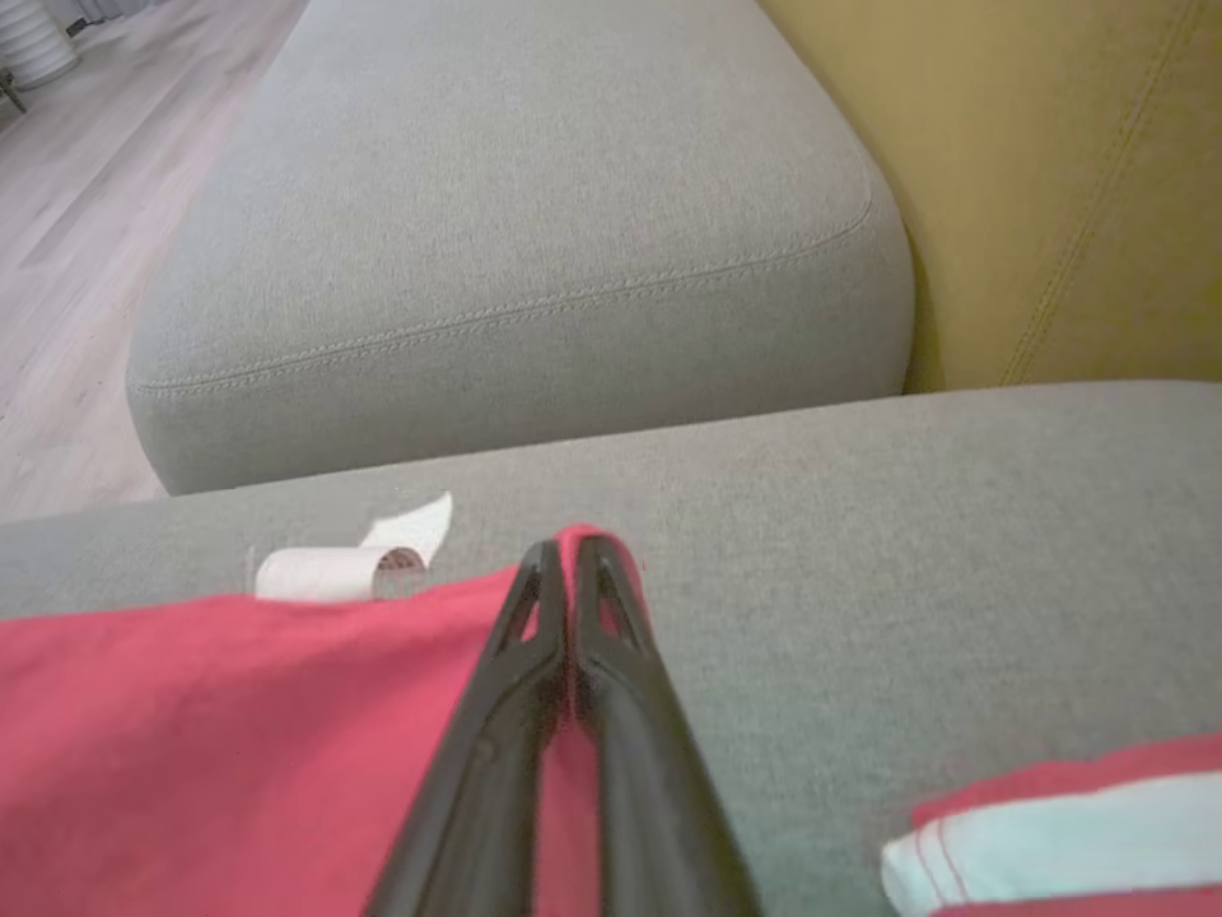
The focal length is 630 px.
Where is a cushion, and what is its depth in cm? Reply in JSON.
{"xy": [541, 233], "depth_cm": 38.1}
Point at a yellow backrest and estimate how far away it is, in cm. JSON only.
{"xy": [1124, 142], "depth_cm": 25.2}
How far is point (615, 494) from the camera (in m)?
0.24
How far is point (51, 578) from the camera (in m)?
0.28
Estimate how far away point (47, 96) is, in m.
2.21
